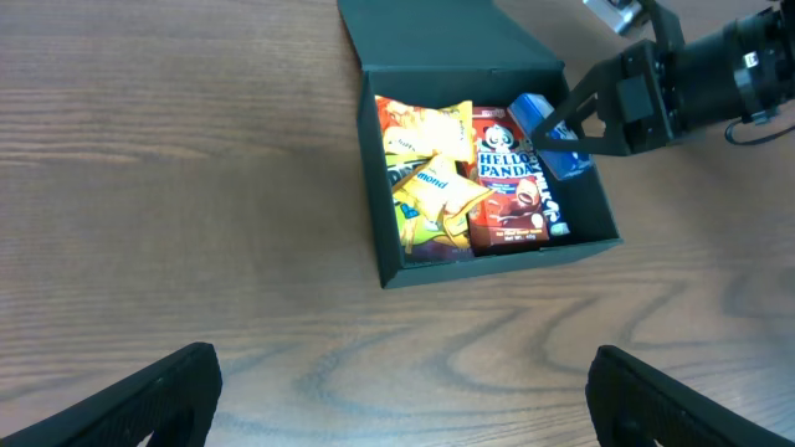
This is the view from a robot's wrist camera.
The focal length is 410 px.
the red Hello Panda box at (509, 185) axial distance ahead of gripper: 28 cm.
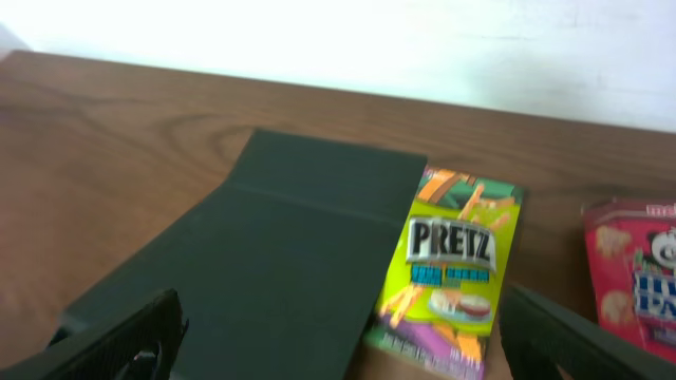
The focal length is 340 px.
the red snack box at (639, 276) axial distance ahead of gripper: 9 cm.
